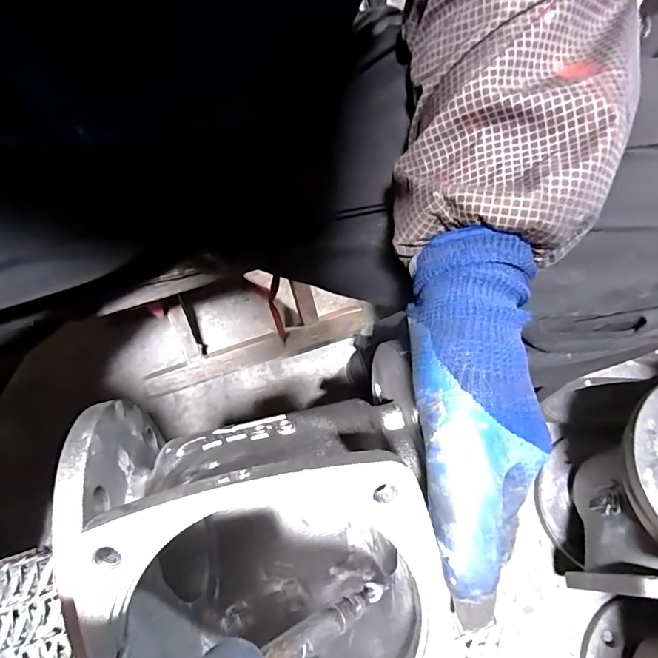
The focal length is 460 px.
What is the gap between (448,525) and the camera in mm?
185

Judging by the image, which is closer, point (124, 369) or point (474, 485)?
point (474, 485)

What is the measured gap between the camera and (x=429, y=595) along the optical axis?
7.49 inches

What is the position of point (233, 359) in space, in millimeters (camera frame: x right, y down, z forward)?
(-131, 45, 630)

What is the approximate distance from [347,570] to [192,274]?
0.303 metres

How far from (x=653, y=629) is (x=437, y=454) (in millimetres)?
477

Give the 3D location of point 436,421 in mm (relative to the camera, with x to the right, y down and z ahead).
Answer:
(46, 40, 195)

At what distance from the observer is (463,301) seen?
0.683 ft

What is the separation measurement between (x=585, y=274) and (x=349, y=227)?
0.499 ft

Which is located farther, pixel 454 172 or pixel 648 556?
pixel 648 556

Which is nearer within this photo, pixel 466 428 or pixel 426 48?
pixel 466 428

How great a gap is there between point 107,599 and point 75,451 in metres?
0.077

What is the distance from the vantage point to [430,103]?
257 mm

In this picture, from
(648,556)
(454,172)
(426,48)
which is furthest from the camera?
(648,556)

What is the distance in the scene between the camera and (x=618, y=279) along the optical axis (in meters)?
0.254

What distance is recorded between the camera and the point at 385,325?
1.717 ft

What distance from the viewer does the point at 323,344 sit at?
0.670m

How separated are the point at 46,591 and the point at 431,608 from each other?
32.0 centimetres

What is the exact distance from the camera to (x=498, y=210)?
20.1cm

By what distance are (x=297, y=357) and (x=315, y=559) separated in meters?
0.374

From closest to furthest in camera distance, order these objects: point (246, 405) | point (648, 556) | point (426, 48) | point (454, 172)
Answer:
1. point (454, 172)
2. point (426, 48)
3. point (648, 556)
4. point (246, 405)

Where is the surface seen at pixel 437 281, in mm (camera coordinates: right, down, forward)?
(51, -21, 222)

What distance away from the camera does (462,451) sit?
0.190m
